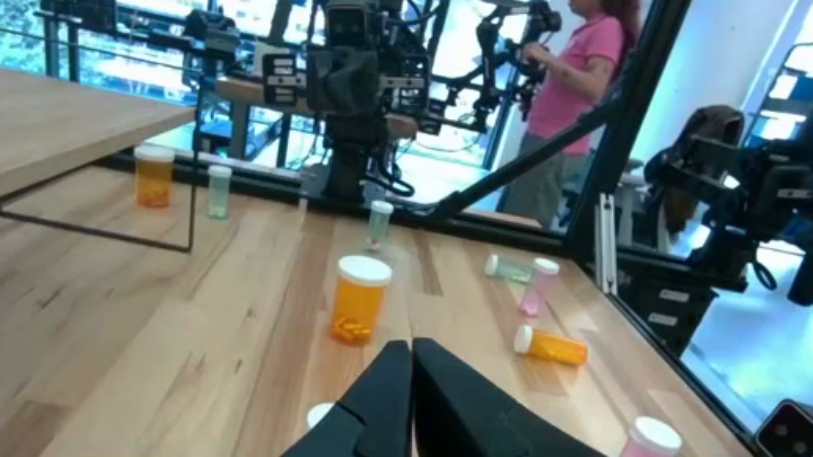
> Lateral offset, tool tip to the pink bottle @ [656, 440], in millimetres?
161 millimetres to the right
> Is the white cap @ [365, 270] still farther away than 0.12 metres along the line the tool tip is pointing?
yes
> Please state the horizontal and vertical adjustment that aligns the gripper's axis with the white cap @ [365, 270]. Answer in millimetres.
9 millimetres to the left, 85 millimetres down
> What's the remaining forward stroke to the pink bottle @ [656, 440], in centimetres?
14.9 centimetres
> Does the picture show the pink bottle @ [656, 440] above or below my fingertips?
below
